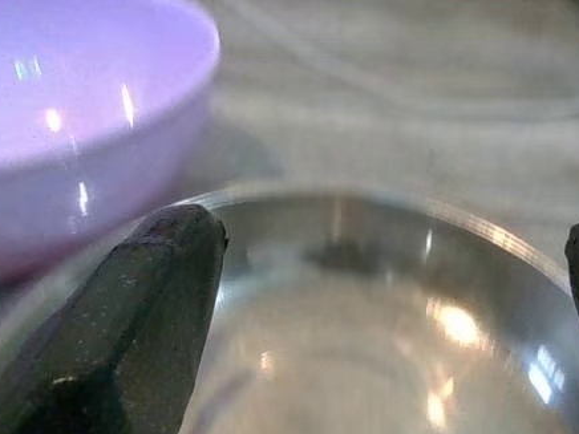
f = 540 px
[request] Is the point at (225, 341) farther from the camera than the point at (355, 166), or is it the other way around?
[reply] the point at (355, 166)
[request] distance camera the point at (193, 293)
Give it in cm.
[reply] 8.5 centimetres
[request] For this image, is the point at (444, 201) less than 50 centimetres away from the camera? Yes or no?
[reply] yes
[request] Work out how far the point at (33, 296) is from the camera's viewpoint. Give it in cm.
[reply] 16.3 centimetres
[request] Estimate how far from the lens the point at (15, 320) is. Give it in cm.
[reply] 15.8 centimetres
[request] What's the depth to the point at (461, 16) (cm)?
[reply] 38.3 centimetres
